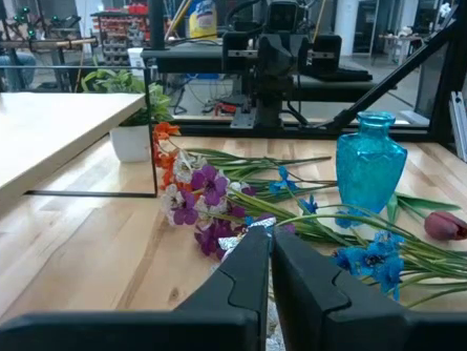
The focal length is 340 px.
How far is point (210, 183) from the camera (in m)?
0.377
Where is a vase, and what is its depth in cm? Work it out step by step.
Position in the image: (369, 156)
Endpoints: (356, 205), (382, 113)
Apparent size = sqrt((382 - 356)^2 + (205 - 113)^2) = 96 px
Real size: about 12.1 cm
Distance = focal length * real size / apparent size = 340 * 12.1 / 96 = 42.9 cm
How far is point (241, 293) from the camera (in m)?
0.064
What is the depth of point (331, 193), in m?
0.543
